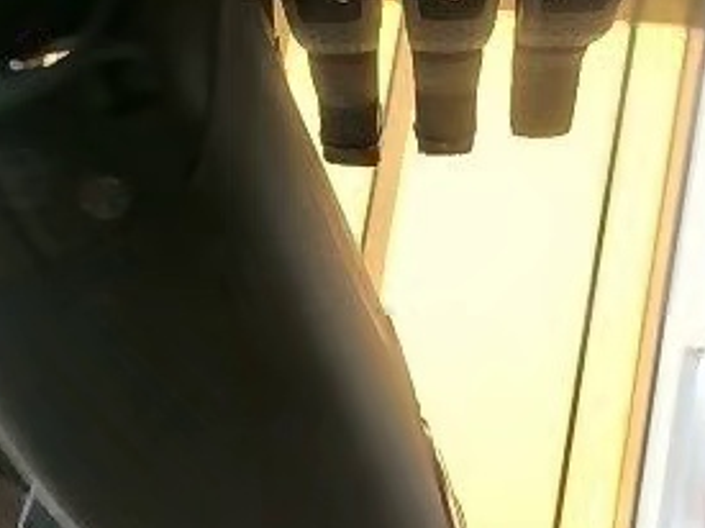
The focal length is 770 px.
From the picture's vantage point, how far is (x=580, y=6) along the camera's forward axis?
0.117 metres

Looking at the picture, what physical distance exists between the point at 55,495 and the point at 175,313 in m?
0.025

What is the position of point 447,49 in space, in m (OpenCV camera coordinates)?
(0.017, -0.038, 0.139)

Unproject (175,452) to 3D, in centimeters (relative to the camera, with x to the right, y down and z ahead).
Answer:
(-1.6, 1.7, 6.8)

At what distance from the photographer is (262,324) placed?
6.3 centimetres

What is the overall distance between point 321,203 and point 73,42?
2.3 cm

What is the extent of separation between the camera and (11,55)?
0.192 ft

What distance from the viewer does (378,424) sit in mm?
76

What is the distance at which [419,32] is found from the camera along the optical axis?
0.134m

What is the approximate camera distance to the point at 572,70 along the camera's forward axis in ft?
0.470

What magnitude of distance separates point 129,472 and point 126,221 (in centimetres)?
2.4

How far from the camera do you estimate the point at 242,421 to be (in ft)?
0.221

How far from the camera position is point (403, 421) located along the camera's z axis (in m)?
0.081

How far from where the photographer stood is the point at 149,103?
55 mm

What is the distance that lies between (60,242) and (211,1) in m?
0.021

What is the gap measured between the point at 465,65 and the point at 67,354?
10.2 cm

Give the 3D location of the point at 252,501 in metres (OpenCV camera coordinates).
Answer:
(-0.009, 0.022, 0.072)
